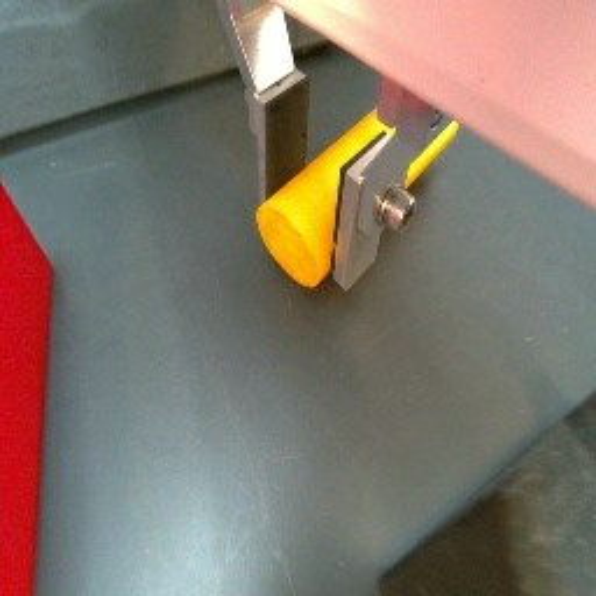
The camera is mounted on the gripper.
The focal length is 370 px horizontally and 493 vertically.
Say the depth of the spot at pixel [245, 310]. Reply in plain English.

The estimated depth of the spot at pixel [245, 310] from the camera is 0.149 m.

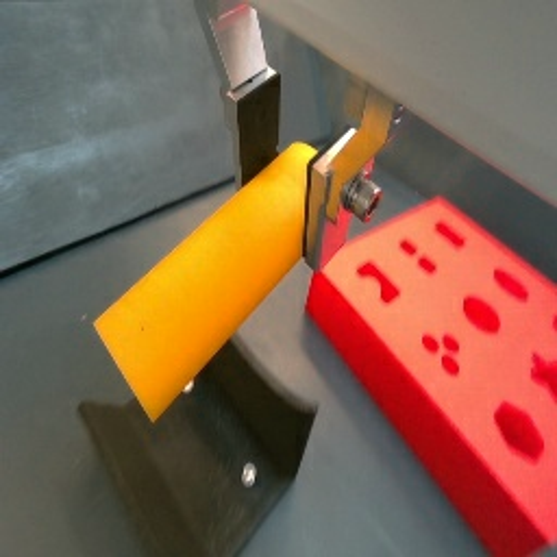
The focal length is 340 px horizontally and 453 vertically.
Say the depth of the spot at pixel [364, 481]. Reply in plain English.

The estimated depth of the spot at pixel [364, 481] from the camera is 0.266 m.

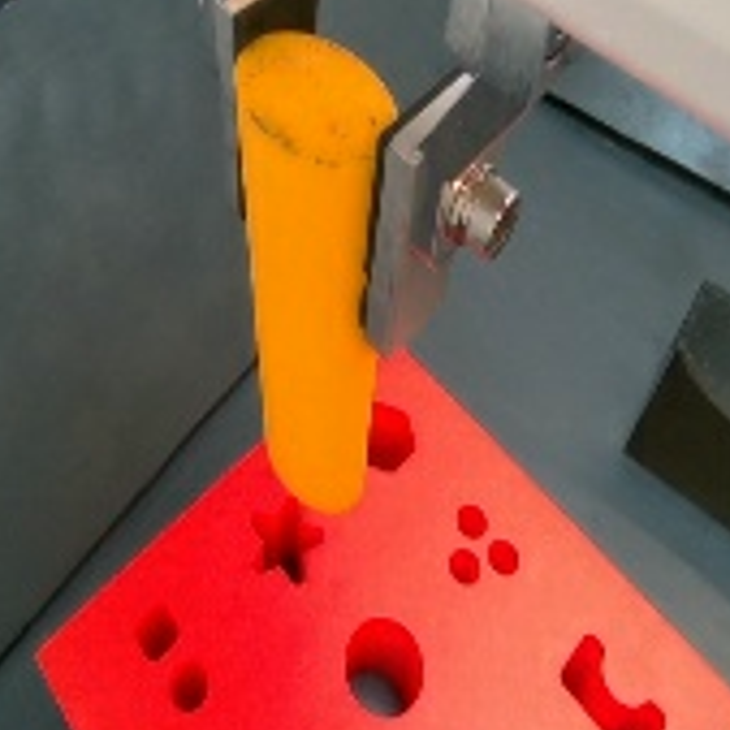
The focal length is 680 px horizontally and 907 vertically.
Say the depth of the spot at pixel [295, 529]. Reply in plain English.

The estimated depth of the spot at pixel [295, 529] from the camera is 0.354 m.

